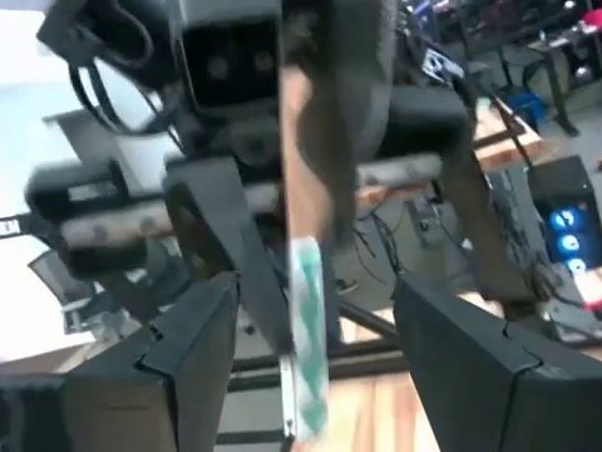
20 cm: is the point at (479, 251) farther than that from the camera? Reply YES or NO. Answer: YES.
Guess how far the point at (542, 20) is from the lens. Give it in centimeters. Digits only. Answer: 391.2
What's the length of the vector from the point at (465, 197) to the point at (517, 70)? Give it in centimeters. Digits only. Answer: 449.8
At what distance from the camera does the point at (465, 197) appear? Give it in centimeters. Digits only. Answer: 50.3
